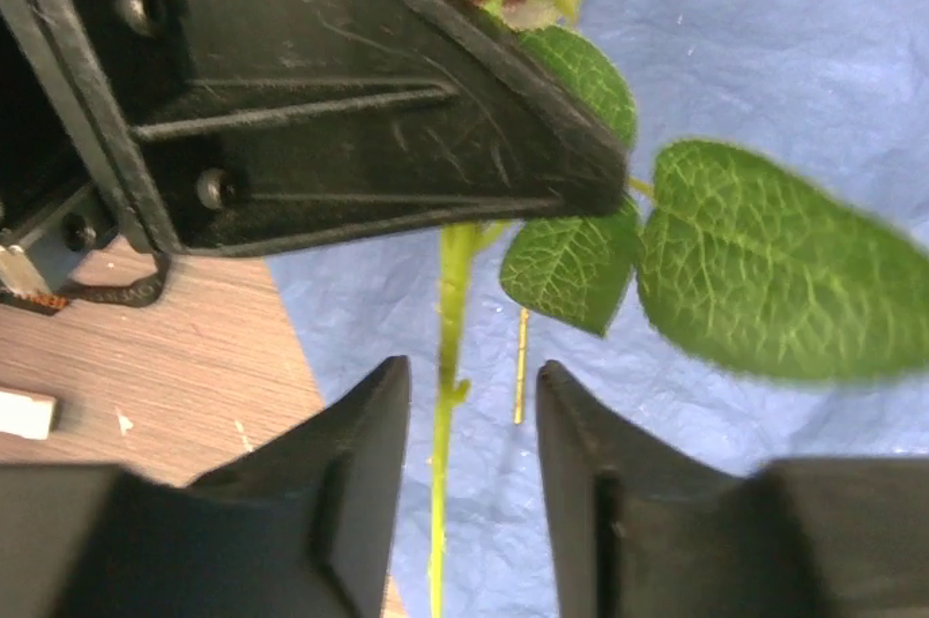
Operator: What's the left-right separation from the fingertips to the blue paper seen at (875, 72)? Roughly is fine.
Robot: The horizontal offset in the image from the tool tip to the blue paper is 27 centimetres right.
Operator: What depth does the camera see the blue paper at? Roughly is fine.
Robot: The camera sees the blue paper at a depth of 38 centimetres.
